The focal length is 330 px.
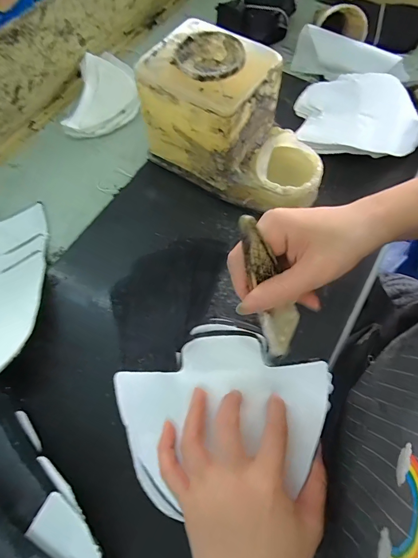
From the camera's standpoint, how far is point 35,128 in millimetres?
494

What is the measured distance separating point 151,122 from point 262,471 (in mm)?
342

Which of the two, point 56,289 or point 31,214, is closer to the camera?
point 56,289

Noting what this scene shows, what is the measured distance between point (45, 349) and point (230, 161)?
261 mm

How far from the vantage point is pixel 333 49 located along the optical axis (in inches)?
19.05

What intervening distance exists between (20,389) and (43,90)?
428 mm

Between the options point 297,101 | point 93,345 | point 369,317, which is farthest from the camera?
point 297,101

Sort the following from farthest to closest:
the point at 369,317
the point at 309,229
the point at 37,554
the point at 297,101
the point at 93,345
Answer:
the point at 297,101 > the point at 369,317 > the point at 93,345 > the point at 37,554 > the point at 309,229

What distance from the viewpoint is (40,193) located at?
43.4 cm

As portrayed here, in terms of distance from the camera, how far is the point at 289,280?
0.22m

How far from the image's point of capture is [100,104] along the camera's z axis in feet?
1.60

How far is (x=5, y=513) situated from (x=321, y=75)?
2.120 ft

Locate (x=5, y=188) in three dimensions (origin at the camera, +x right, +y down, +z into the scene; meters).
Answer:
(-0.273, -0.122, 0.443)

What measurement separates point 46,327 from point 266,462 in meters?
0.24

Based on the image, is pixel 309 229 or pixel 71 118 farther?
pixel 71 118

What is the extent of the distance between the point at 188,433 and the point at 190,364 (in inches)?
2.28

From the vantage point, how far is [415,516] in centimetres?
16.4

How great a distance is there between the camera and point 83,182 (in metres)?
0.45

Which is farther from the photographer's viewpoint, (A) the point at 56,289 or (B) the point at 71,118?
(B) the point at 71,118

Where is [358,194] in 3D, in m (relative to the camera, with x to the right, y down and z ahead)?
(0.184, -0.103, 0.406)

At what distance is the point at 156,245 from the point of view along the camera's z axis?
0.37 meters

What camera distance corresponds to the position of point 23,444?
0.27m

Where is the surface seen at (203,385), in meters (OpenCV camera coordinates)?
(-0.004, 0.092, 0.285)
